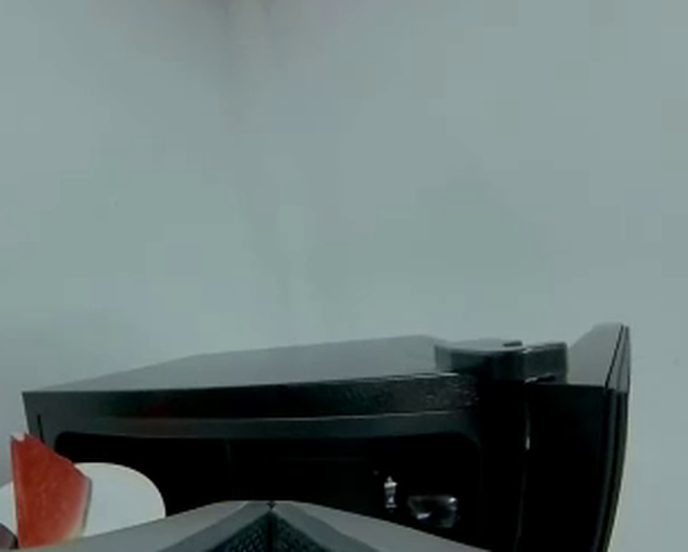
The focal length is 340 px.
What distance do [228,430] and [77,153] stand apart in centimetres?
75.4

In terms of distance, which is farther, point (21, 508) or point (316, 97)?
point (316, 97)

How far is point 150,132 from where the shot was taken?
30.43 inches

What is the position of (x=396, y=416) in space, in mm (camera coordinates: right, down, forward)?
(31, 77, 180)

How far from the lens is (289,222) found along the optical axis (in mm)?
968

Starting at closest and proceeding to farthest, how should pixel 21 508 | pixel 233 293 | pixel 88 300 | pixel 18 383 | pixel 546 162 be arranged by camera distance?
pixel 21 508, pixel 18 383, pixel 88 300, pixel 546 162, pixel 233 293

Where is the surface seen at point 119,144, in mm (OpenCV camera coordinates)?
(-517, -341, 691)

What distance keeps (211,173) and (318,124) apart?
0.34 metres

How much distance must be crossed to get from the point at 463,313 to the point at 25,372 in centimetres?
91.9

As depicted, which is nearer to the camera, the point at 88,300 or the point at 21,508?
the point at 21,508

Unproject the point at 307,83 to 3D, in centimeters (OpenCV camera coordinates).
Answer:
(-9.1, -57.9, 97.6)

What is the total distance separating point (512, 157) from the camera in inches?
29.01

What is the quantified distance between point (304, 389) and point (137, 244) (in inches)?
27.03

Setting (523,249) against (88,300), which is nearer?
(88,300)

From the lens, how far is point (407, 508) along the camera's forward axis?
0.21 metres

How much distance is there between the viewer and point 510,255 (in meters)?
0.73

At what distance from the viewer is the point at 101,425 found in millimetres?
189

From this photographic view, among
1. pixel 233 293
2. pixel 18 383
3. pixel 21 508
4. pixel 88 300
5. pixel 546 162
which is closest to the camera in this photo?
pixel 21 508

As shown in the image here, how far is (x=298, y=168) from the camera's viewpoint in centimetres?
96.9

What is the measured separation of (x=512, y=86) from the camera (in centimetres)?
73.3

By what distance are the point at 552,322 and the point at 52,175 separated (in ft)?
3.59

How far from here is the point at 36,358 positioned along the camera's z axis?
17.69 inches

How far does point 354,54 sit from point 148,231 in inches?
29.22
